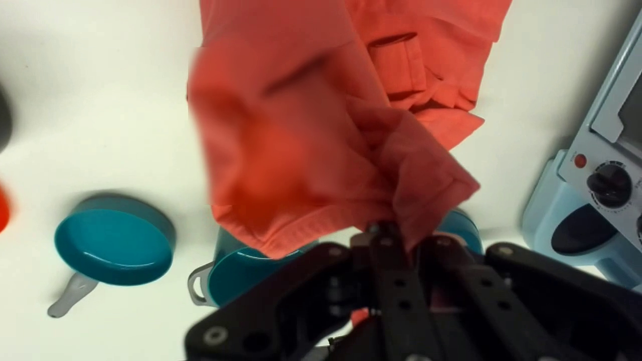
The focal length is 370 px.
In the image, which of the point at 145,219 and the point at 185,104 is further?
the point at 145,219

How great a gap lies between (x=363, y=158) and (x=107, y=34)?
0.252 meters

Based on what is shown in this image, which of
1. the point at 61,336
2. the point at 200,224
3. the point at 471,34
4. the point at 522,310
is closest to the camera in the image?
the point at 522,310

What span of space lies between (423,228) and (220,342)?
82 millimetres

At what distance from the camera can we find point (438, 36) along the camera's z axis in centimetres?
28.6

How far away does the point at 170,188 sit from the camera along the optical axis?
0.378 metres

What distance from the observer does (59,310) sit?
43.6 centimetres

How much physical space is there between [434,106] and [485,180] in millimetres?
144

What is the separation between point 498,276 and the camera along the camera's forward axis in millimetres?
100

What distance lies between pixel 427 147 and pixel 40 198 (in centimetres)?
39.7

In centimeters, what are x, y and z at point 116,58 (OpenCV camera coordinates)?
(-16.7, -10.0, 29.8)

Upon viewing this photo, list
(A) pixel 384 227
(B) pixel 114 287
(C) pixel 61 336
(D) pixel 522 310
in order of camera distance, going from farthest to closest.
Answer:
1. (C) pixel 61 336
2. (B) pixel 114 287
3. (A) pixel 384 227
4. (D) pixel 522 310

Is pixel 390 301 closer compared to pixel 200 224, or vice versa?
pixel 390 301

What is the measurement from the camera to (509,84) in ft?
1.140

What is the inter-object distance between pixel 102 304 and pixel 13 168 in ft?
0.706

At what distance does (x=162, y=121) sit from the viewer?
13.14 inches

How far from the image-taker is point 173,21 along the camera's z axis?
28.6 cm

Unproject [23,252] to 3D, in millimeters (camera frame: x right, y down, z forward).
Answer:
(-334, 80, 412)

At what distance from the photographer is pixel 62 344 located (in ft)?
1.710

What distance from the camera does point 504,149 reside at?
392 millimetres

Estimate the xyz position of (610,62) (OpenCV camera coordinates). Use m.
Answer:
(0.270, -0.112, 0.346)

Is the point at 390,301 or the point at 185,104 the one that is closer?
the point at 390,301

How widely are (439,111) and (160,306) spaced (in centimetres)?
42.7
